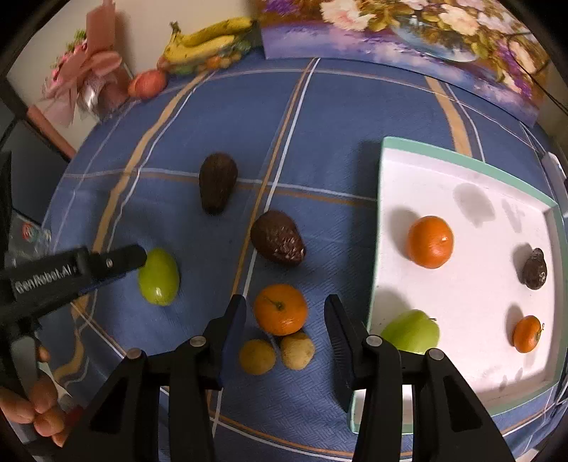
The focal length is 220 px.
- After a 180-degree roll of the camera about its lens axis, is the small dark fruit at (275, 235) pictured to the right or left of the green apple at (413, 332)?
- Right.
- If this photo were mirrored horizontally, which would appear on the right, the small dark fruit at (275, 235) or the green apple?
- The small dark fruit.
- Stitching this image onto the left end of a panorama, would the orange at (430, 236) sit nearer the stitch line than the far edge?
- Yes.
